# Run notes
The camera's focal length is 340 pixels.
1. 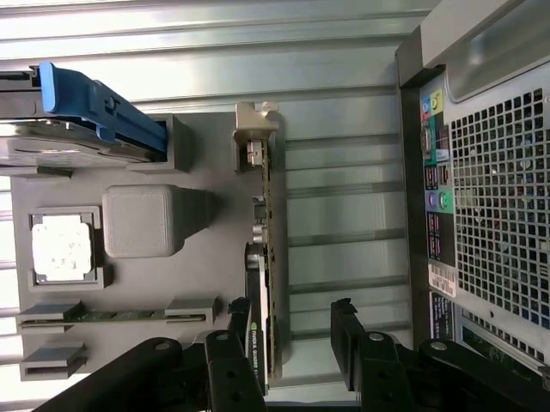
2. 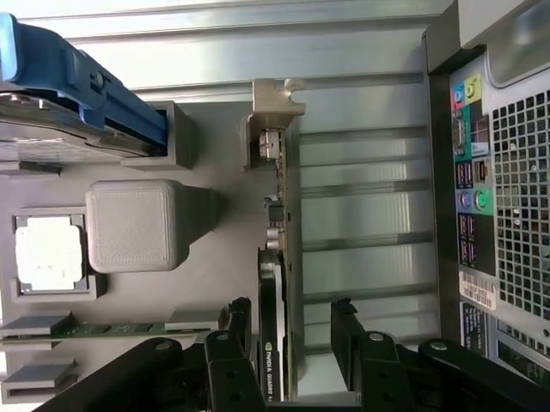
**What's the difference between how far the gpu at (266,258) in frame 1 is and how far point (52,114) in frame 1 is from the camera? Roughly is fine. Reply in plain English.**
The offset in depth of the gpu at (266,258) in frame 1 relative to point (52,114) in frame 1 is 8 centimetres.

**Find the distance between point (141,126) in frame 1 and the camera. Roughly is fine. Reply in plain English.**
Point (141,126) in frame 1 lies at roughly 18 centimetres from the camera.

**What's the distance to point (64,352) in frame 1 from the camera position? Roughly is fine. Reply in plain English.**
Point (64,352) in frame 1 appears at a camera distance of 26 centimetres.

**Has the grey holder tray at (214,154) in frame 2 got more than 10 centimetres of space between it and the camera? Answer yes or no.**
Yes.

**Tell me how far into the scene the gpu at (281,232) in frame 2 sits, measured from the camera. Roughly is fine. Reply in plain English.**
By my estimate, the gpu at (281,232) in frame 2 is 17 centimetres from the camera.

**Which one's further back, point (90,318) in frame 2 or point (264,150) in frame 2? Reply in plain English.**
Checking point (90,318) in frame 2 against point (264,150) in frame 2, the farther from the camera turns out to be point (90,318) in frame 2.

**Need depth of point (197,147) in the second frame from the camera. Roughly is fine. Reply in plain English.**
The distance between the lens and point (197,147) in the second frame is 24 centimetres.

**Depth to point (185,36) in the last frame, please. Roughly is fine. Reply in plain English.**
By my estimate, point (185,36) in the last frame is 24 centimetres from the camera.

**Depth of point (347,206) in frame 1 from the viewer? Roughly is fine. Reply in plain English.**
Point (347,206) in frame 1 has a depth from the camera of 28 centimetres.

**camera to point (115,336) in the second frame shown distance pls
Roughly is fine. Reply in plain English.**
The camera's distance to point (115,336) in the second frame shown comes out to 22 centimetres.

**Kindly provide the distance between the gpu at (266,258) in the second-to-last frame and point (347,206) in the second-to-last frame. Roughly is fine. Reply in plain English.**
Point (347,206) in the second-to-last frame lies at a distance from the gpu at (266,258) in the second-to-last frame of about 11 centimetres.

